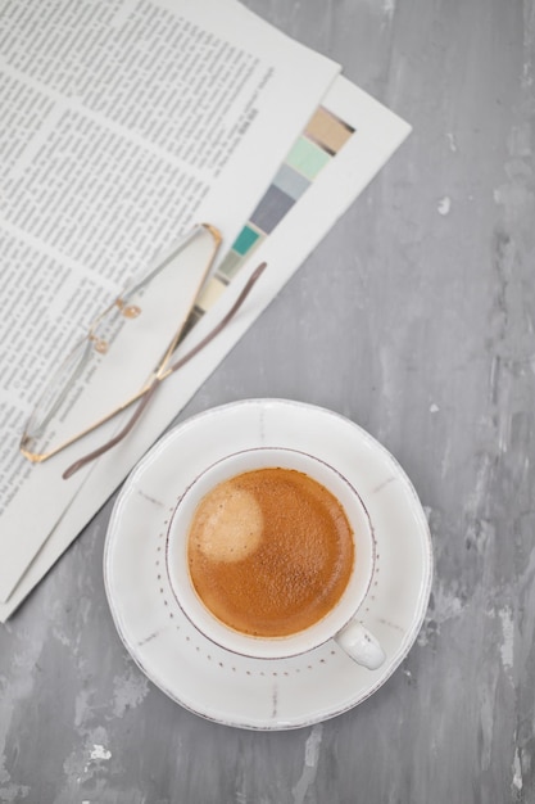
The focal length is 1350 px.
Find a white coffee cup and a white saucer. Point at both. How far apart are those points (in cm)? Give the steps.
White coffee cup: at (322, 627), depth ~ 57.6 cm
White saucer: at (220, 667), depth ~ 60.8 cm
Gap in the image plane ~ 5.0 cm
Depth gap = 60.8 - 57.6 = 3.2 cm
Total distance = sqrt(gap in the image plane**2 + depth gap**2) = sqrt(5.0**2 + 3.2**2) = 5.9 cm
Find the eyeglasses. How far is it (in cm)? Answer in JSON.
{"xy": [127, 352], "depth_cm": 64.7}
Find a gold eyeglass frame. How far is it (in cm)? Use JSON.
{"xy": [155, 373], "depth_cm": 64.4}
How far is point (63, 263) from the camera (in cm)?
64.3
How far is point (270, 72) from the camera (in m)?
0.652
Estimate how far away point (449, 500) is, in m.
0.640
